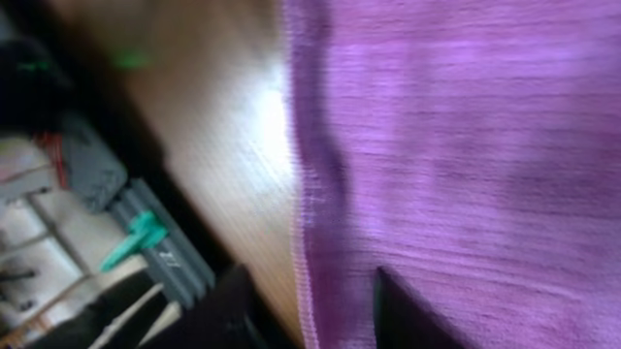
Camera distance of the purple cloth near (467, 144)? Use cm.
15 centimeters
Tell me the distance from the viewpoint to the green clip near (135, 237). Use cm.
23 centimeters
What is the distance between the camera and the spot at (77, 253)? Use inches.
77 inches
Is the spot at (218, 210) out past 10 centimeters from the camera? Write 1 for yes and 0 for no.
1
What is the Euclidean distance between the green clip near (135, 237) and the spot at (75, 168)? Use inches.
3 inches
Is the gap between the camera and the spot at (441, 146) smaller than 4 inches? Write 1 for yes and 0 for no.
0
